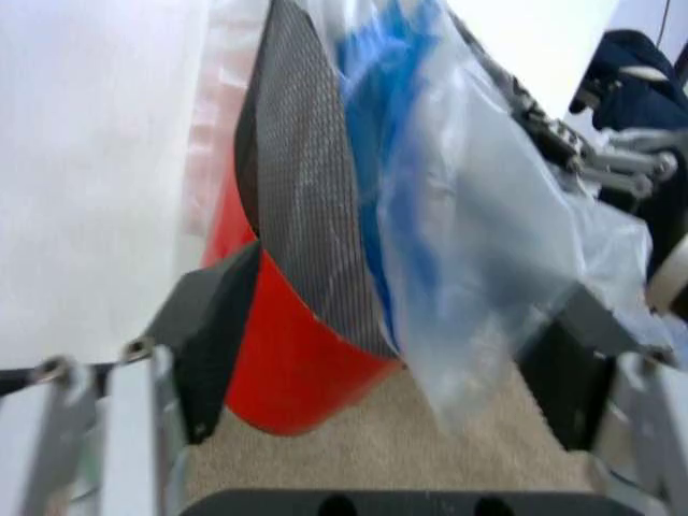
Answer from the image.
Q1. Depth to the spot at pixel (x=138, y=72), please.
[A] 0.34 m
[B] 0.68 m
[C] 0.17 m
[D] 0.09 m
A1. [A] 0.34 m

Q2. How long would a straight line from the spot at pixel (x=138, y=72) to the spot at pixel (x=88, y=148) be?
[A] 0.01 m
[B] 0.04 m
[C] 0.02 m
[D] 0.08 m
A2. [D] 0.08 m

Q3. Estimate the distance between the camera and the spot at pixel (x=149, y=209).
[A] 0.28 m
[B] 0.40 m
A3. [B] 0.40 m

